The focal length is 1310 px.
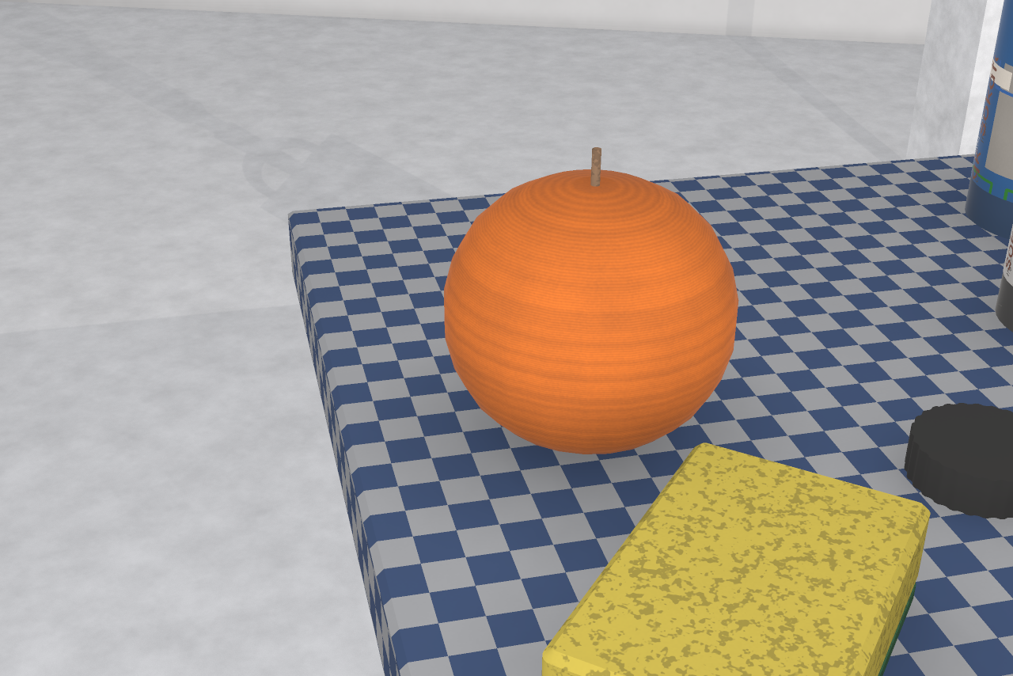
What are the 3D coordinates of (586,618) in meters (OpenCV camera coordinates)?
(0.016, 0.058, 0.272)

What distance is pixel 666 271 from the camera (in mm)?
336

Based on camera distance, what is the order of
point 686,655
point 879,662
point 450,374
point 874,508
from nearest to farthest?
1. point 686,655
2. point 879,662
3. point 874,508
4. point 450,374

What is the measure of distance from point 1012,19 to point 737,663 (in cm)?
32.4

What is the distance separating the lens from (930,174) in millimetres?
572

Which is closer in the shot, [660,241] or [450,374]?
[660,241]

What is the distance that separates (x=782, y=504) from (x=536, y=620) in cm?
6.4

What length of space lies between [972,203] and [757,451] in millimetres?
206

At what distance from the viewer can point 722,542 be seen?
0.29 metres

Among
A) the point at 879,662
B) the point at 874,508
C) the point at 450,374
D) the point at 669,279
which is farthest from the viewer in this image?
the point at 450,374

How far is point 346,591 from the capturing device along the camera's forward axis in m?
1.44

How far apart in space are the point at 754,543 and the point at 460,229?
24.9cm

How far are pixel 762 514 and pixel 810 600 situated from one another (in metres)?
0.03

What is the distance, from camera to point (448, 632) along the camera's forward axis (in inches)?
12.20

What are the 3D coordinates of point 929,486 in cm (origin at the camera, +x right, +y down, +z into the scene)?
(11.5, 4.0, 35.8)

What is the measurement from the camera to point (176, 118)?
2806mm

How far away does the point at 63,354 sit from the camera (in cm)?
190.2

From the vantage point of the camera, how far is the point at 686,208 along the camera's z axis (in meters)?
0.36

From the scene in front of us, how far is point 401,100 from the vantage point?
2.92 m

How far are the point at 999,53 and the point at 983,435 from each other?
19.8 centimetres

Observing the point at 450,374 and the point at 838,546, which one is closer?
the point at 838,546

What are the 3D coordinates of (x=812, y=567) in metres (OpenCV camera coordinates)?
(0.067, 0.050, 0.288)

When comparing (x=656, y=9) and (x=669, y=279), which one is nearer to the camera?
(x=669, y=279)
